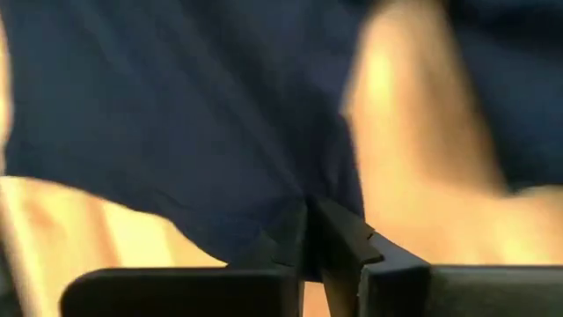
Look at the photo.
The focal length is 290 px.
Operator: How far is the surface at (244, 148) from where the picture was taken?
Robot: 12.2 cm
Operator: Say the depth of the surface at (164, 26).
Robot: 12.4 cm
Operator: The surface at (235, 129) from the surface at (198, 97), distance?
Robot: 2.3 cm
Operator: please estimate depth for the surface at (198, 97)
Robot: 12.6 cm
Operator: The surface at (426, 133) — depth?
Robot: 9.7 cm
